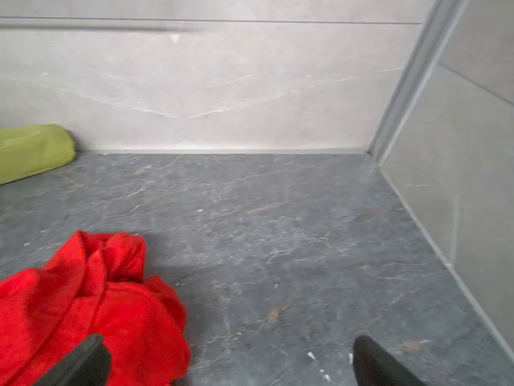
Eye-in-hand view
Input: how far r the fingers from the red cloth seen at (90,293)
A rough figure will do.
Output: 19 cm in a straight line.
